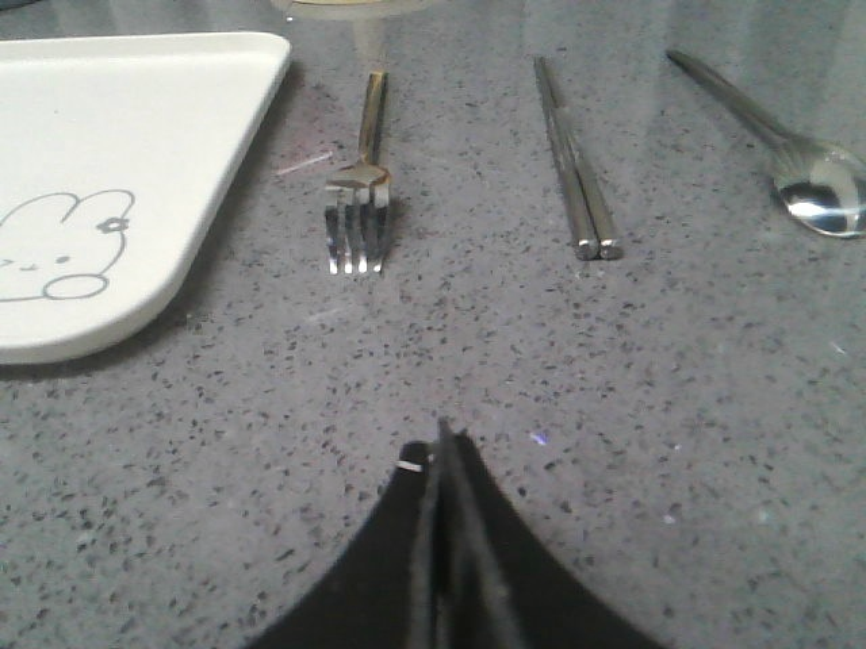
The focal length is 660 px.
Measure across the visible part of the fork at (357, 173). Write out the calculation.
True span ≈ 2.0 cm
Endpoints: (336, 173), (389, 173)
Span in the image = 389 - 336 = 53 px
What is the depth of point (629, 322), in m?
0.195
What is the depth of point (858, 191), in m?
0.232
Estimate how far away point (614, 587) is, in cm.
13.4
